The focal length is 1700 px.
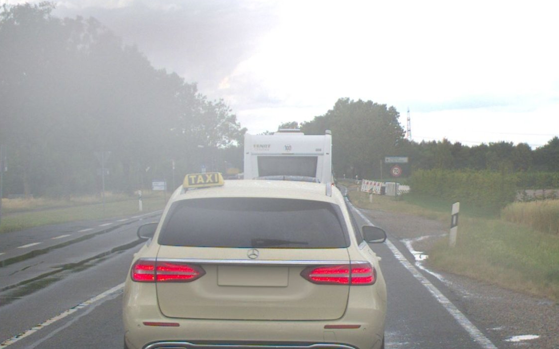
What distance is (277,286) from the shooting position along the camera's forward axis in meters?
10.9

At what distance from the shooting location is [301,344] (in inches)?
425

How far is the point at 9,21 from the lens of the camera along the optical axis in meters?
78.5

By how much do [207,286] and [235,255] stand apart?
271 millimetres

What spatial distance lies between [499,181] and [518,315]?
5524 centimetres

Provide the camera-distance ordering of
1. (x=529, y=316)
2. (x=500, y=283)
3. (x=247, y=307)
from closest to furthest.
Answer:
(x=247, y=307) < (x=529, y=316) < (x=500, y=283)

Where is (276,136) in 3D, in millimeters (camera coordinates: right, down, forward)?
(-82, -975, 43647)

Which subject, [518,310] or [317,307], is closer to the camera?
[317,307]

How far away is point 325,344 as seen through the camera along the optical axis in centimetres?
1082

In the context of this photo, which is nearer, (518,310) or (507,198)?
(518,310)

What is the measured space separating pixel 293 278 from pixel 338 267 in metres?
0.30

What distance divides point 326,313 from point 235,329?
59 cm

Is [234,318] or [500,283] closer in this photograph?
[234,318]

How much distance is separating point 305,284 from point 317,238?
305 millimetres

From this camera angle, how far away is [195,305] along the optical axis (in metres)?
10.9

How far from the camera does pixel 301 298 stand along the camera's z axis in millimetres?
10888

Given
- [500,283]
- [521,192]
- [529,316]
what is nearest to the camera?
[529,316]

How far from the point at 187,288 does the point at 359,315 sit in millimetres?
1119

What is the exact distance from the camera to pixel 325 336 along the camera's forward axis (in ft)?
35.6

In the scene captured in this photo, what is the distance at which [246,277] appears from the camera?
428 inches

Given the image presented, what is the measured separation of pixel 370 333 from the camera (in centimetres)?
1086

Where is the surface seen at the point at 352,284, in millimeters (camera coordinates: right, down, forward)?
(470, 706, 10921)

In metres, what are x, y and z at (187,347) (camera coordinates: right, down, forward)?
(-0.58, 1.09, 10.83)
